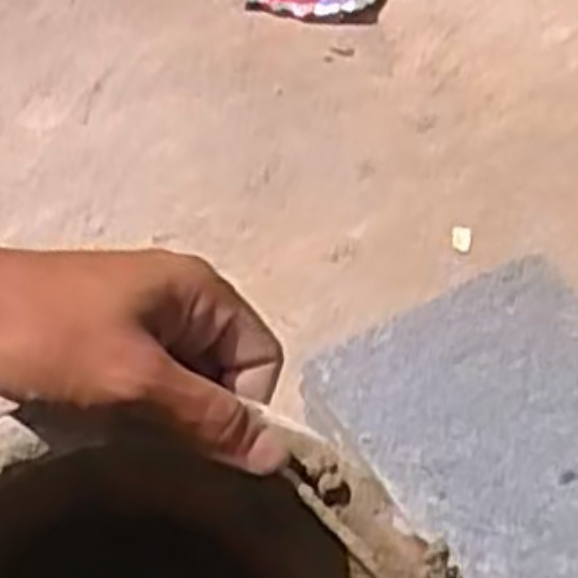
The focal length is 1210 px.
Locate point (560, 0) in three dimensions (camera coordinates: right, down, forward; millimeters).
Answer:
(228, -240, 1030)

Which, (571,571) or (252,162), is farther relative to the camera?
(252,162)

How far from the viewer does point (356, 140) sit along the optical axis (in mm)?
918

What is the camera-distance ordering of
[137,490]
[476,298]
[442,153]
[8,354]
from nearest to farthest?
1. [8,354]
2. [137,490]
3. [476,298]
4. [442,153]

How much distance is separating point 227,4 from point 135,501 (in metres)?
0.68

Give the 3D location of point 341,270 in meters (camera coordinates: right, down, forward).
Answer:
(0.037, -0.013, 0.840)

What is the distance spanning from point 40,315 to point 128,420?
50 millimetres

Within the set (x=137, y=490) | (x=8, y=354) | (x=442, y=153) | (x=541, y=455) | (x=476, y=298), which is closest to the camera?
(x=8, y=354)

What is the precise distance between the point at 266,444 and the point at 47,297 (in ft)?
0.31

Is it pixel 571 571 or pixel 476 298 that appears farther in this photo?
pixel 476 298

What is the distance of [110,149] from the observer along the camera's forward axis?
3.136 feet

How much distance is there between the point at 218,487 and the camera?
1.647 feet

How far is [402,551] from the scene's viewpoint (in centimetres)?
44.4

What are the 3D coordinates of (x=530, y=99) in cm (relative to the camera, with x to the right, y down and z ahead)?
(18.5, -14.5, 93.9)

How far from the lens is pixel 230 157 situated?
939 mm

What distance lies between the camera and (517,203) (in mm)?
881

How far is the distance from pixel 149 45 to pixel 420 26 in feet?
0.75

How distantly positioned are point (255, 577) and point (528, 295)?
23.2 centimetres

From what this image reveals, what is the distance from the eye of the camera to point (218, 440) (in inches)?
16.71

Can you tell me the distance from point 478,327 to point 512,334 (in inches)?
0.74

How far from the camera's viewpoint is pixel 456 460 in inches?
23.73

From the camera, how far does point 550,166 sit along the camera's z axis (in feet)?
2.98
